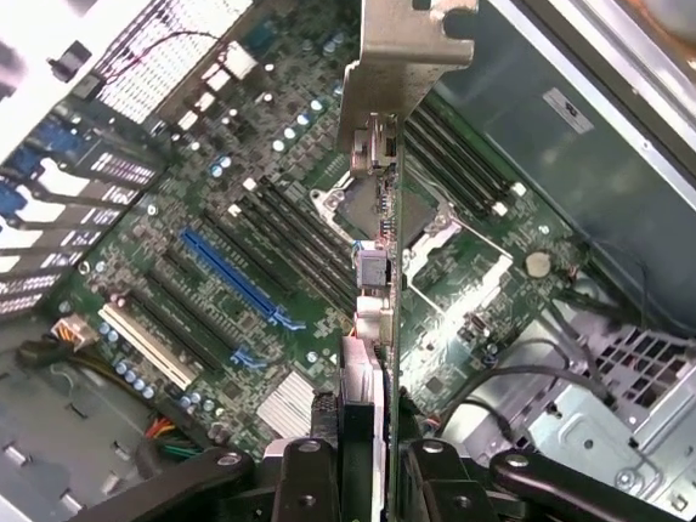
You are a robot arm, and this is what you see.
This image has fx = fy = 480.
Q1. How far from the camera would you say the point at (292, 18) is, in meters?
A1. 0.355 m

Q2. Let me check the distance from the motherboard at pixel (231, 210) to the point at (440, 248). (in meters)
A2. 0.156 m

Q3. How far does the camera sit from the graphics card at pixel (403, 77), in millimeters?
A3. 113 mm

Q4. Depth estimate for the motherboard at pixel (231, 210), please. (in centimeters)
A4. 33.9 cm

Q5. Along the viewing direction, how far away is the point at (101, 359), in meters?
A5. 0.358 m

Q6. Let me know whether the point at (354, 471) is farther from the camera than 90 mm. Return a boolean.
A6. True

